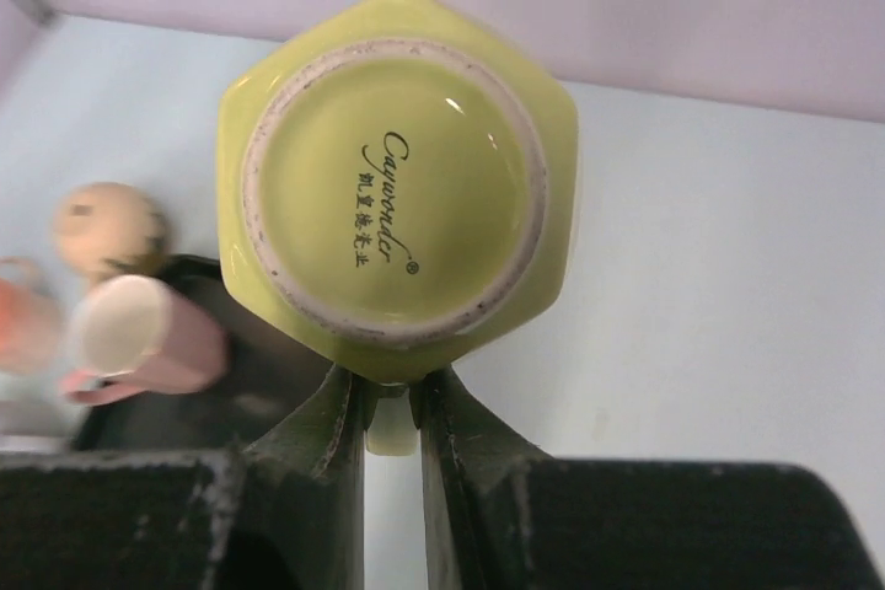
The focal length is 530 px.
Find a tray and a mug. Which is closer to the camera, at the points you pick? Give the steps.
Tray: pixel (219, 417), depth ≈ 47.9 cm
Mug: pixel (146, 338), depth ≈ 42.9 cm
Compare the depths: 42.9 < 47.9
Answer: mug
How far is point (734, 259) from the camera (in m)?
0.421
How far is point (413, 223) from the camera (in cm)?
7.8
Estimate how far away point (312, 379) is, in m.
0.471
